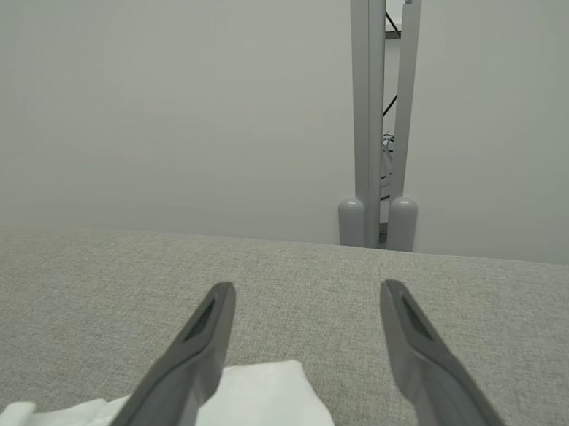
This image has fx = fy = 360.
Is a grey metal post in the frame? (yes/no)

yes

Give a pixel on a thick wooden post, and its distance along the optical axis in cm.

I don't see any thick wooden post in this image.

Are the camera and point [23, 338] less than 50 cm apart? (yes/no)

yes

closer to camera: point [36, 365] or point [453, 170]?

That would be point [36, 365].

